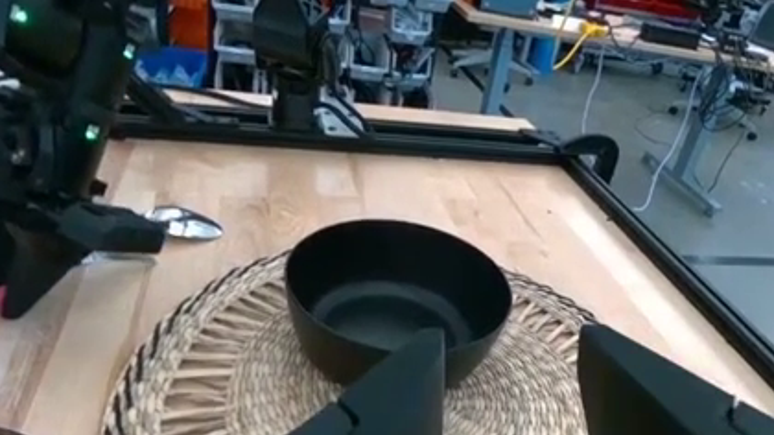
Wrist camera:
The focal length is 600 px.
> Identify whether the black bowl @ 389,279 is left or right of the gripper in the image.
left
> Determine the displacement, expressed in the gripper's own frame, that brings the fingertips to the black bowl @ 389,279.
left 2.5 inches, then down 5.7 inches, then forward 14.1 inches
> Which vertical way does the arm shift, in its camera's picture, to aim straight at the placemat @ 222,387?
down
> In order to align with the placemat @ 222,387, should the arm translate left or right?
left
